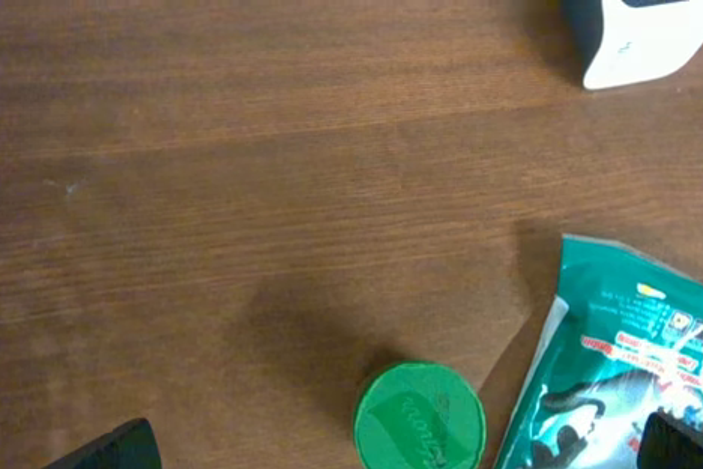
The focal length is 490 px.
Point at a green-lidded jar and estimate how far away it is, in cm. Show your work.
Pixel: (419, 414)
Edges: (355, 430), (485, 430)
Apparent span = 485 - 355 = 130 px
Physical span ≈ 6.6 cm
Depth = focal length · physical span / apparent span = 490 · 6.6 / 130 = 24.9 cm
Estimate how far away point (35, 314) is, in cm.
30.9
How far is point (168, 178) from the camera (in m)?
0.335
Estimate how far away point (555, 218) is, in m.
0.360
